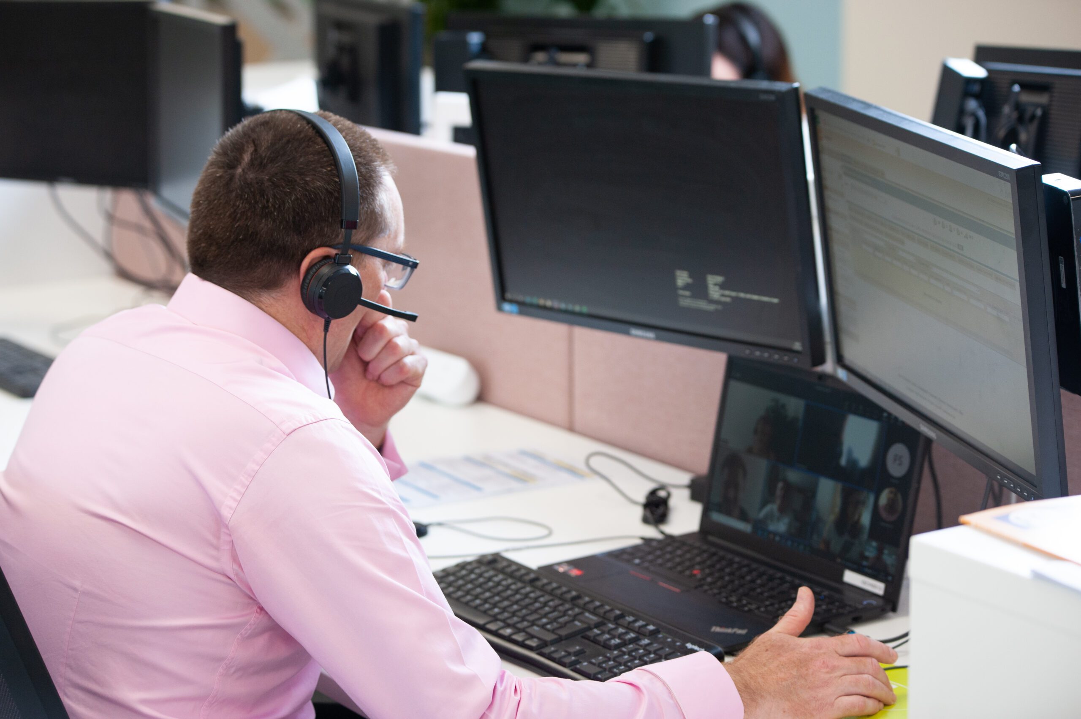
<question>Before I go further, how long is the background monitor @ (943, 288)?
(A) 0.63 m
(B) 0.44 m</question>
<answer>(B)</answer>
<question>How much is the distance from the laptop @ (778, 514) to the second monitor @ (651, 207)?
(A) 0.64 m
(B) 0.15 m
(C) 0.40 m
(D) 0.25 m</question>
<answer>(C)</answer>
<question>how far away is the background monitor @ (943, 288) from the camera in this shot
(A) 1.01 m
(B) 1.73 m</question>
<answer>(B)</answer>
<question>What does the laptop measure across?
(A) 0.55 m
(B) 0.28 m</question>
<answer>(B)</answer>
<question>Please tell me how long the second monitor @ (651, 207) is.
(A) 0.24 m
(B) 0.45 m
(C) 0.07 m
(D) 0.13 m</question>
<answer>(B)</answer>
